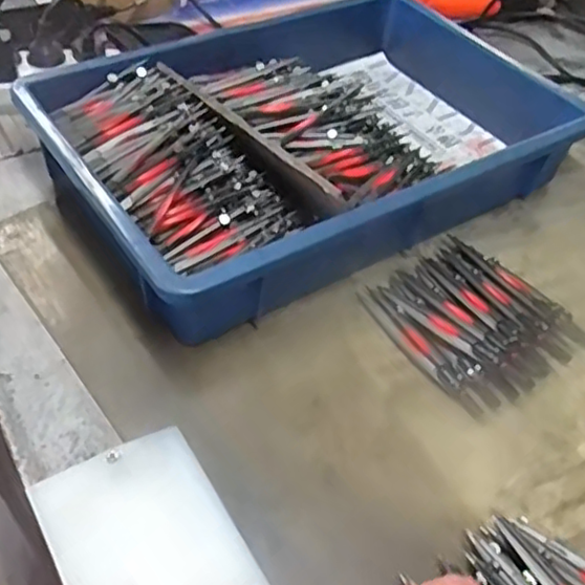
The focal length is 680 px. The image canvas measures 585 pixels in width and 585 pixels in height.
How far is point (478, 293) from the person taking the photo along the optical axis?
0.521m

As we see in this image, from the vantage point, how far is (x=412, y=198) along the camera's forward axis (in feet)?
1.634

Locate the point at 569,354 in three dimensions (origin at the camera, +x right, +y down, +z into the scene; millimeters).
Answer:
(201, 45, 496)

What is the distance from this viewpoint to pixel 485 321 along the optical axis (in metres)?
0.496

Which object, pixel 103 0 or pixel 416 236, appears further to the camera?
pixel 103 0

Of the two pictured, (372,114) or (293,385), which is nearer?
(293,385)

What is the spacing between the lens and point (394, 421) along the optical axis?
0.457 m

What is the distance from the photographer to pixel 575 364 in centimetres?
49.3

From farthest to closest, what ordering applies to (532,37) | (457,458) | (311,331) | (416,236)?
1. (532,37)
2. (416,236)
3. (311,331)
4. (457,458)

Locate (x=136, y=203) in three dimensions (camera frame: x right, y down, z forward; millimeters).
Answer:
(-119, -68, 516)

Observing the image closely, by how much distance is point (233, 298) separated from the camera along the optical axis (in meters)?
0.444

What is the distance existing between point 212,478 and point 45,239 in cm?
25.5

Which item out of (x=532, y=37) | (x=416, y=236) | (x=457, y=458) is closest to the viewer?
(x=457, y=458)

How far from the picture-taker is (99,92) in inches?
22.96

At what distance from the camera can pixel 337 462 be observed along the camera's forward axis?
0.432 metres

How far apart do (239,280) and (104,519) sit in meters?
0.162

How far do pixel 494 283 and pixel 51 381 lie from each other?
33.4 centimetres

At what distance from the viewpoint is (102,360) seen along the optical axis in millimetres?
467

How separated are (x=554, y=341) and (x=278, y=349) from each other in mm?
201

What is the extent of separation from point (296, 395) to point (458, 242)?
0.689 feet

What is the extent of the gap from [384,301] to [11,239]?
0.296 metres

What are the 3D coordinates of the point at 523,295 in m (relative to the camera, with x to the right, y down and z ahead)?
(0.177, 0.002, 0.524)

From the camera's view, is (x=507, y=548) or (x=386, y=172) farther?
(x=386, y=172)
